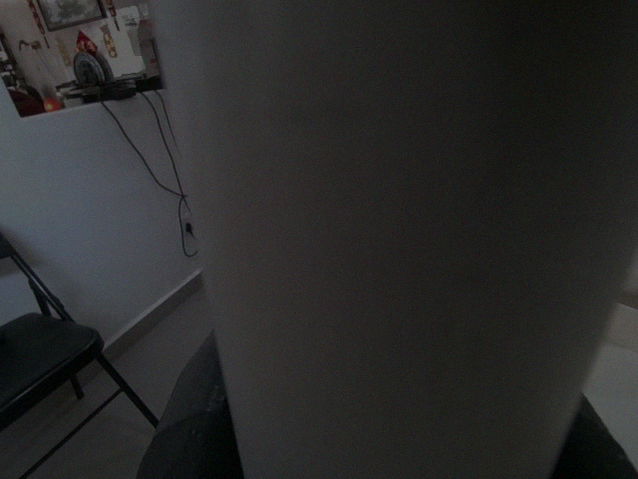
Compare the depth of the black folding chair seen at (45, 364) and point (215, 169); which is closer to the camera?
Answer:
point (215, 169)
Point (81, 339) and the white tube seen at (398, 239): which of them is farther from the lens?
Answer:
point (81, 339)
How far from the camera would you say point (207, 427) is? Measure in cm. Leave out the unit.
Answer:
6.5
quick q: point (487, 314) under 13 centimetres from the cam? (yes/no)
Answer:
yes
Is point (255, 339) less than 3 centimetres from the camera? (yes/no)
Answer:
no
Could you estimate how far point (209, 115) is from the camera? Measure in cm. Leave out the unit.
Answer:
6.0
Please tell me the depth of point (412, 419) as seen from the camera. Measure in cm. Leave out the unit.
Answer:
6.2
